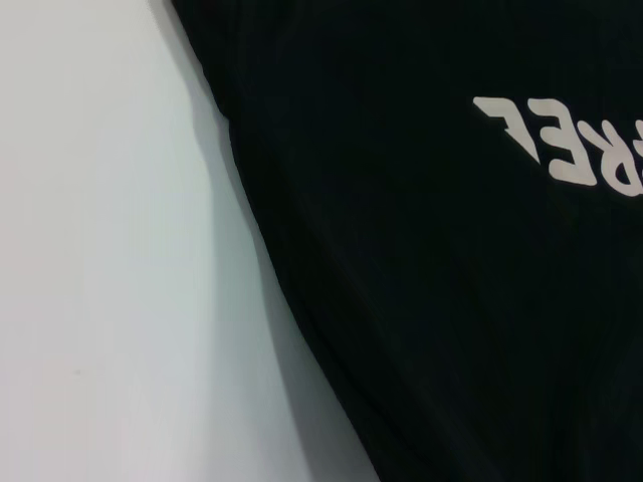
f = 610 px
Q: the depth at the spot at pixel (440, 280)?
(a) 5.0 in
(b) 9.8 in
(c) 2.6 in
A: (b)
Q: Which is closer to the camera if you compare the spot at pixel (38, 351) and the spot at pixel (443, 259)?
(a) the spot at pixel (38, 351)
(b) the spot at pixel (443, 259)
A: (a)
Q: How far away from the viewer does the spot at pixel (282, 374) sit?
(a) 8.4 in
(b) 4.6 in
(c) 2.5 in
(d) 1.4 in
A: (a)
Q: How far is the spot at pixel (404, 119) from where the picture was taken?
(a) 5.2 in
(b) 10.9 in
(c) 47.2 in
(d) 22.6 in
A: (b)
Q: Depth of the spot at pixel (506, 454) from the viewer?
(a) 16.0 in
(b) 27.6 in
(c) 9.3 in
A: (c)
